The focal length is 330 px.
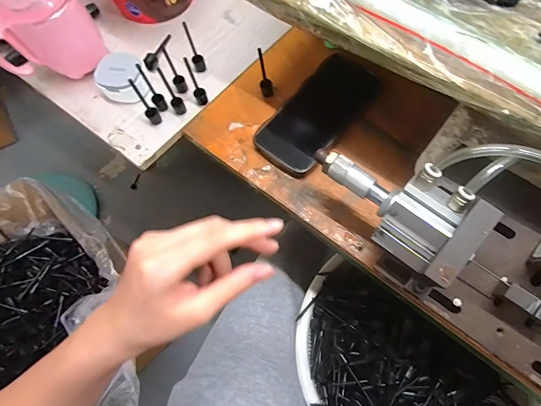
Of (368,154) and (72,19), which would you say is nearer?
(368,154)

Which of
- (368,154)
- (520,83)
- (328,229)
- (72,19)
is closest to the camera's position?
(520,83)

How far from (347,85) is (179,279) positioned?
303 millimetres

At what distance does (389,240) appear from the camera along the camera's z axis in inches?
10.85

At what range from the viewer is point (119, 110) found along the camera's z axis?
18.24 inches

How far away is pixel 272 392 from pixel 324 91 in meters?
0.382

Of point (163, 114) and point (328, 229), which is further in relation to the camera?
point (163, 114)

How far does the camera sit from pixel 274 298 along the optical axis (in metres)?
0.501

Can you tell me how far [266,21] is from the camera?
1.626ft

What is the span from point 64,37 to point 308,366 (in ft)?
1.680

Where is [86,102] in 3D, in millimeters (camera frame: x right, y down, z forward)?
(-223, -122, 472)

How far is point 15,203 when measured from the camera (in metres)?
0.767

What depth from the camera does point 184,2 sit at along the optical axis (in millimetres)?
513

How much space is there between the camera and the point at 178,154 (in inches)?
48.18

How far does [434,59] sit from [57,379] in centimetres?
36.9

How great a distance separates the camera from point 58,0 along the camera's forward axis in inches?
16.06

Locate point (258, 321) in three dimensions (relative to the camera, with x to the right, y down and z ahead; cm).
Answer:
(-1.4, 17.0, 47.3)

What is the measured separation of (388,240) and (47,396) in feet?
0.951

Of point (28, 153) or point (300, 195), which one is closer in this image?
point (300, 195)

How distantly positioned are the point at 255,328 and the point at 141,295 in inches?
10.88

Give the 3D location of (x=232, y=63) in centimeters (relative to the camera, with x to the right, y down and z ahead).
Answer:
(-4.4, -18.0, 46.8)

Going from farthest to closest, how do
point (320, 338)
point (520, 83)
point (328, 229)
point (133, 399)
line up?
point (133, 399)
point (320, 338)
point (328, 229)
point (520, 83)

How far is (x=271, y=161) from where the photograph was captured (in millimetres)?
395
